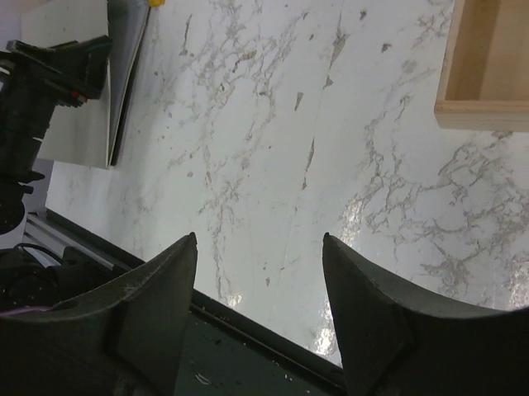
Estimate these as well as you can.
remaining TCP advance to the pale wooden compartment tray located at (483, 86):
147 mm
the pale wooden compartment tray located at (483, 86) side relative to gripper (left/right):
right
